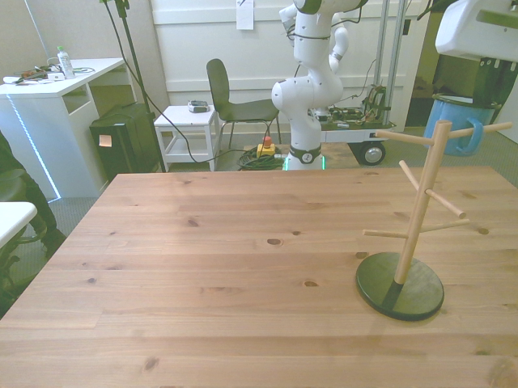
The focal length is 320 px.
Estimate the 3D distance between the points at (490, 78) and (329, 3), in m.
0.491
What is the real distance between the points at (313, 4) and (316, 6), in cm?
1.0
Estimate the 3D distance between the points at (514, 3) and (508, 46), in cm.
5.4
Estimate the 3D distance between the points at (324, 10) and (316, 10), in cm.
2.6
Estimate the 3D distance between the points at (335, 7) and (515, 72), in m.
0.502
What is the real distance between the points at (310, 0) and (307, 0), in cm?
0.6
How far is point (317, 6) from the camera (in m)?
0.800
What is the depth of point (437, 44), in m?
0.464
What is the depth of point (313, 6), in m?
0.799
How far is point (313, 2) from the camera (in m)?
0.789
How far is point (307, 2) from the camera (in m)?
0.793
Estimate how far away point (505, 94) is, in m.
0.472
